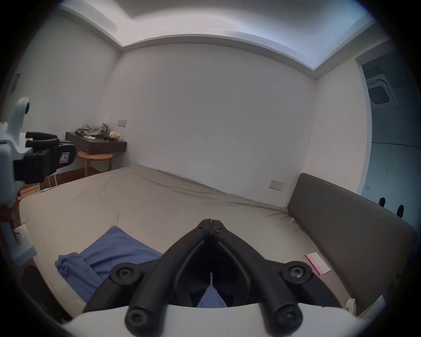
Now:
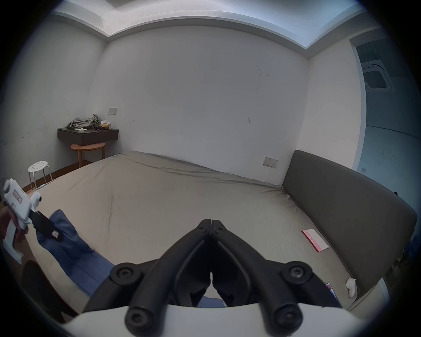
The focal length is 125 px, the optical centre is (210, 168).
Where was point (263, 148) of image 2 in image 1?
[269, 171]
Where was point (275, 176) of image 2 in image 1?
[281, 199]
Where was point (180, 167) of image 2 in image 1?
[187, 186]
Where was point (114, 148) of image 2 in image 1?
[121, 160]
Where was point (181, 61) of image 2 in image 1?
[193, 79]
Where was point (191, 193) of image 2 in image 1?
[198, 216]
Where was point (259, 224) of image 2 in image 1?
[264, 249]
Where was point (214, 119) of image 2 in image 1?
[223, 141]
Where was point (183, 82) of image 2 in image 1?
[194, 102]
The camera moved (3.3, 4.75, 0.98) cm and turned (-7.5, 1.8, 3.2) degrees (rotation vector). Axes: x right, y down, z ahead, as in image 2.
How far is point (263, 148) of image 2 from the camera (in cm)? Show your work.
Same point in image 1: (269, 171)
Lens distortion: too large to triangulate
Depth ≈ 132.4 cm
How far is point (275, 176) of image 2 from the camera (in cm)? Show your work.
Same point in image 1: (281, 199)
Lens distortion: too large to triangulate
Depth ≈ 140.8 cm
